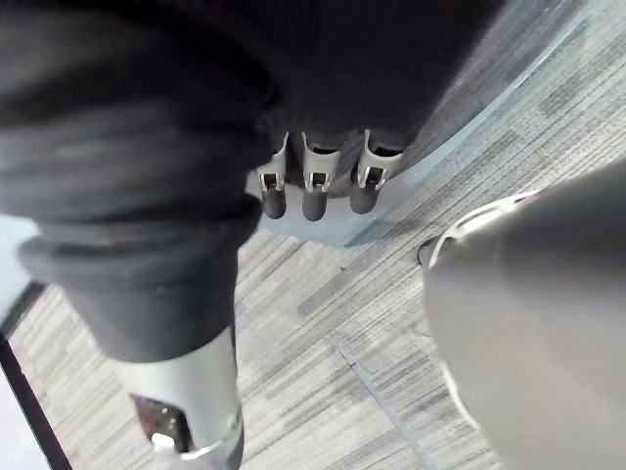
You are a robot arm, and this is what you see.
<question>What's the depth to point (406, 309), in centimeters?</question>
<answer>Maybe 57.9 centimeters.</answer>
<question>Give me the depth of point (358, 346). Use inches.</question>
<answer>Close to 24.2 inches.</answer>
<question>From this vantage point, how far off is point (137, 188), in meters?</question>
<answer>Point (137, 188) sits about 0.045 meters away.</answer>
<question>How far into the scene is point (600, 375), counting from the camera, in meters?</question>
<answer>Its depth is about 0.117 meters.</answer>
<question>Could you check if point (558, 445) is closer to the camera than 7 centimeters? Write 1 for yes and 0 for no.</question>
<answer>0</answer>
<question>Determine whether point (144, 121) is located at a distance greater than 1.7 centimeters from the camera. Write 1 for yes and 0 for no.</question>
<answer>1</answer>
